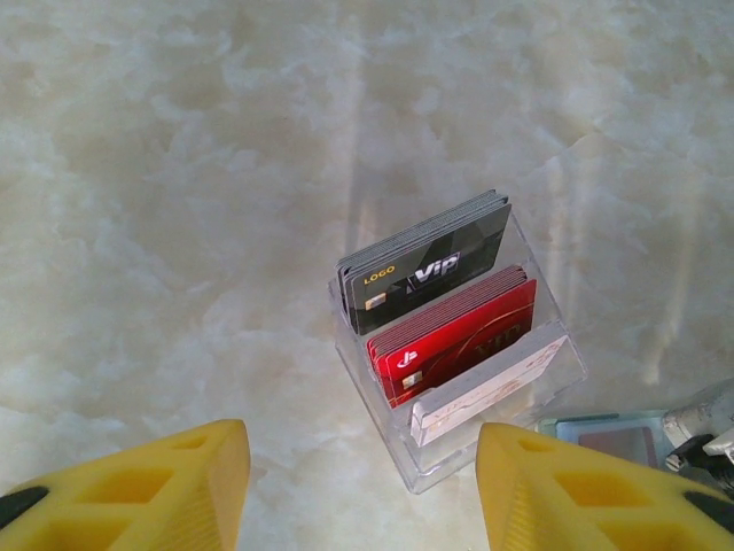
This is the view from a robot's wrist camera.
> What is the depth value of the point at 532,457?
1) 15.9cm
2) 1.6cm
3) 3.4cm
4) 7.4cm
4)
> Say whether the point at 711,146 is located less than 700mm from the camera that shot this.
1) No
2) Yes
2)
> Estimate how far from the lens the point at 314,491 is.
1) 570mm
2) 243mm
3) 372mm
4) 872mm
2)
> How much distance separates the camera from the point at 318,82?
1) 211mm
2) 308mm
2)
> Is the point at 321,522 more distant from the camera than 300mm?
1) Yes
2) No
2)
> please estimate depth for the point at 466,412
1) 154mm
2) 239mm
2)
